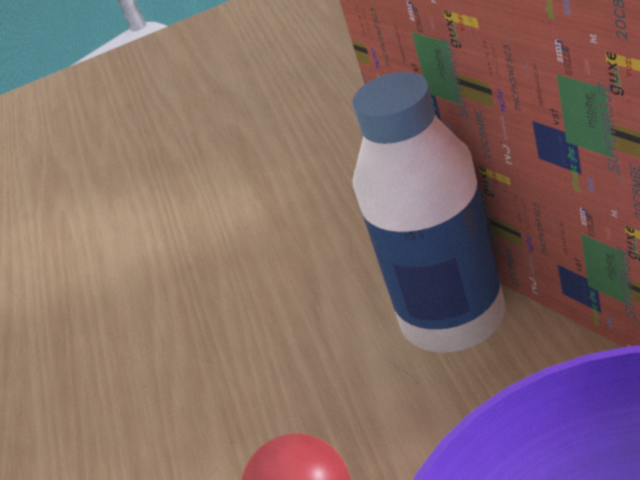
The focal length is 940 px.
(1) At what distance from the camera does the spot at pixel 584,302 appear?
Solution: 39.6 centimetres
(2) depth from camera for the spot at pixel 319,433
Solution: 40.6 centimetres
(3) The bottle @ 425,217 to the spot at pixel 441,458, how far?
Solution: 9.9 centimetres
